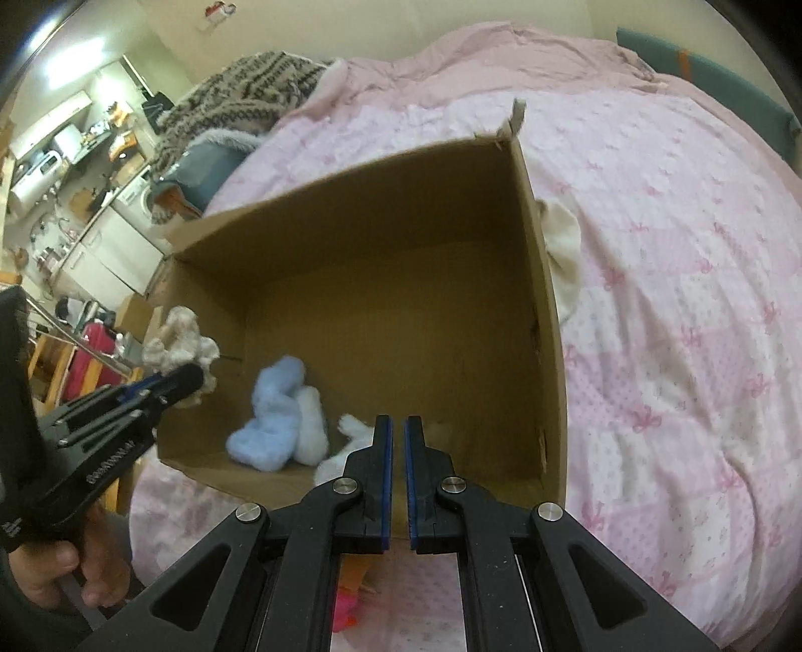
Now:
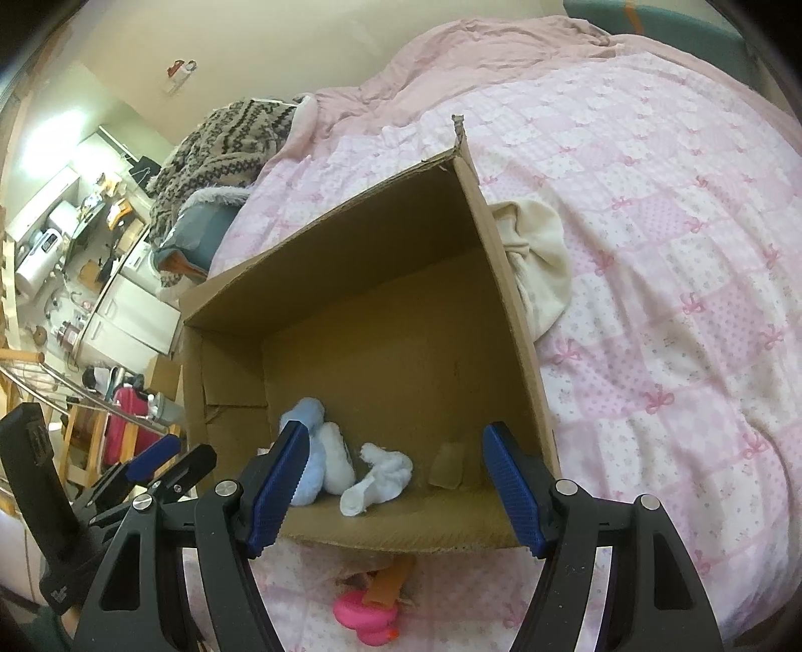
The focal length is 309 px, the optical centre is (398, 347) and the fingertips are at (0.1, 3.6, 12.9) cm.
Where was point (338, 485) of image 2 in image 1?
[308, 454]
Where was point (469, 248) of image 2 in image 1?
[496, 234]
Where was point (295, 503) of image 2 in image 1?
[260, 467]
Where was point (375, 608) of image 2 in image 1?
[341, 593]
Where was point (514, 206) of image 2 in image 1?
[542, 205]
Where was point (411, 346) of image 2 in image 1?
[411, 322]
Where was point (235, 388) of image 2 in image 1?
[213, 335]
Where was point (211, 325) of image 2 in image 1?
[201, 262]
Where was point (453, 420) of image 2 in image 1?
[443, 403]
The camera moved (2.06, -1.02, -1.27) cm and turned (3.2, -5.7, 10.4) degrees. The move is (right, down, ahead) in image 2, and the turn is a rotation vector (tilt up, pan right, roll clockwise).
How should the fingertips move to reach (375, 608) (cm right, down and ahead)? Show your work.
Same point in image 1: (341, 593)
Lens distortion: noticeable, but triangulation still works here
With the camera's turn undone = (341, 593) rotated by (-3.2, 5.7, -10.4) degrees = (419, 625)
Shift in x = 419 − 375 = 44 px
Pixels from centre = 419 − 398 = 21 px
Depth = (focal length × move right − pixels from centre × move ahead) / shift = (309 × 2.06 − 21 × (-1.27)) / 44 = (636.54 − (-26.67)) / 44 = 663.21 / 44 = 15.1 cm
Right of the camera ≈ -1.5 cm
Down from the camera ≈ 17.3 cm
From the fingertips = (right, down, depth) − fingertips = (-1.5, 17.3, 15.1) − (0.1, 3.6, 12.9) = (-1.6, 13.7, 2.2) cm
Between the fingers? no
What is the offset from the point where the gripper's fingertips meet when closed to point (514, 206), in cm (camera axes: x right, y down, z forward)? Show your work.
Same point in image 1: (542, 205)
Lens distortion: too large to triangulate
Depth ≈ 21.9 cm
Right of the camera ≈ 9.4 cm
Down from the camera ≈ -11.4 cm
From the fingertips = (right, down, depth) − fingertips = (9.4, -11.4, 21.9) − (0.1, 3.6, 12.9) = (9.3, -15.0, 9.0) cm
Between the fingers? no
